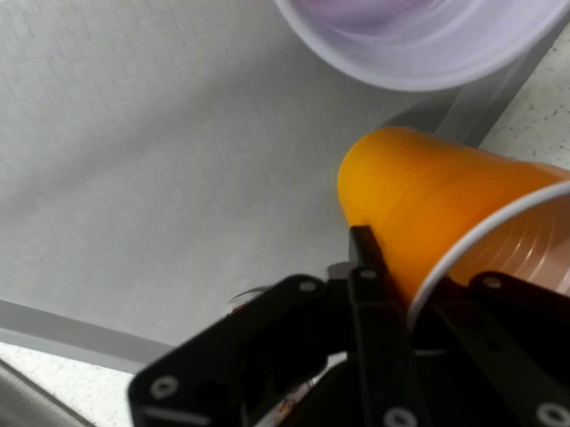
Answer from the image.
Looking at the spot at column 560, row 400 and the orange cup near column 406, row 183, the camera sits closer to the spot at column 560, row 400.
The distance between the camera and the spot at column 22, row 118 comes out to 22.6 centimetres.
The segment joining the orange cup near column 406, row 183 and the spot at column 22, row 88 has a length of 19.4 centimetres.
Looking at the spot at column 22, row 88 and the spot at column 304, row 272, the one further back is the spot at column 304, row 272.
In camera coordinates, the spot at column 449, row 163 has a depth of 14.3 centimetres.
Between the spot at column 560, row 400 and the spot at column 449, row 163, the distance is 8.6 centimetres.
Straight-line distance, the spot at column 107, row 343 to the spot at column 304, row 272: 14.1 centimetres.
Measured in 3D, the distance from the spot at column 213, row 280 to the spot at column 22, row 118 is 14.3 centimetres.
